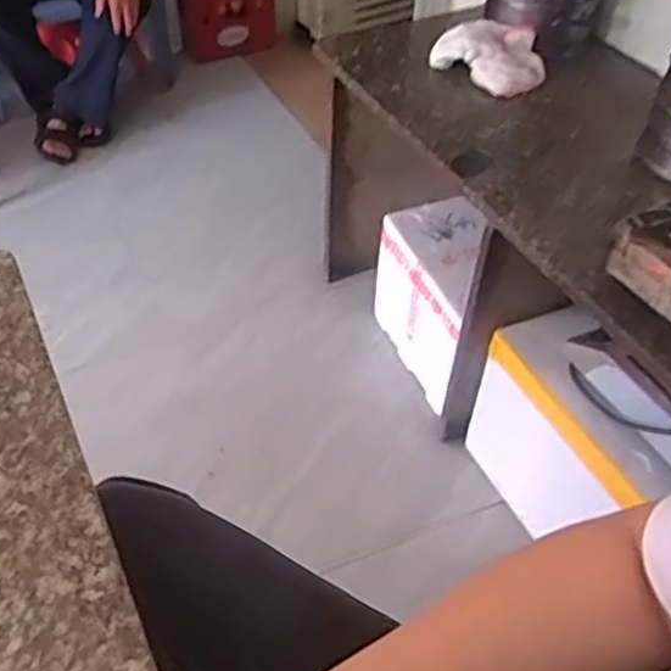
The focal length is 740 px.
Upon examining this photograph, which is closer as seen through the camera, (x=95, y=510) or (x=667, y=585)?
(x=667, y=585)

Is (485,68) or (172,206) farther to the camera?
(172,206)

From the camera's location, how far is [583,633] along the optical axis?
34.4 cm

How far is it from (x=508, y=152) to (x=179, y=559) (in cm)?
79.8

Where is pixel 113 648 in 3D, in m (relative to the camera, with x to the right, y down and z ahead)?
(-0.109, 0.153, 0.347)

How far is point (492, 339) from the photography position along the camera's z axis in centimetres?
114.8

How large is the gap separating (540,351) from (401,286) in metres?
0.368

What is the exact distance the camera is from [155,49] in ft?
7.521

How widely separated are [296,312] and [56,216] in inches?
25.33

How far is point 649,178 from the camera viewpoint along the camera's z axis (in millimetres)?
1067

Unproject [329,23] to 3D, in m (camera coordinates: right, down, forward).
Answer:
(-0.030, -0.948, 2.336)

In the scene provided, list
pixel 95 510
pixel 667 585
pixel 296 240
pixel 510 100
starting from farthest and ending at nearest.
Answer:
pixel 296 240 → pixel 510 100 → pixel 95 510 → pixel 667 585

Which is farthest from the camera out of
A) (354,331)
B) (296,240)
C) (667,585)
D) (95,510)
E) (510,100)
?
(296,240)

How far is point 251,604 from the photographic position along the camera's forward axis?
0.497 metres

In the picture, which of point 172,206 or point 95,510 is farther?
point 172,206

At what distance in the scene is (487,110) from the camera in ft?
3.888

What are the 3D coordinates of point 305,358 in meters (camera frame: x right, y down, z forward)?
(-0.065, 0.048, 1.465)

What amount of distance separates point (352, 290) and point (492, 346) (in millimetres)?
472

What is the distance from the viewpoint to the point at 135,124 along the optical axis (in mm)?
2024

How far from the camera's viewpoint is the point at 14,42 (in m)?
1.795

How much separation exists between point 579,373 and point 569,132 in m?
0.353

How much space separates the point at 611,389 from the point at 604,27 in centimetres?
63.6

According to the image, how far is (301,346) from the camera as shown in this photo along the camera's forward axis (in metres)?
1.468
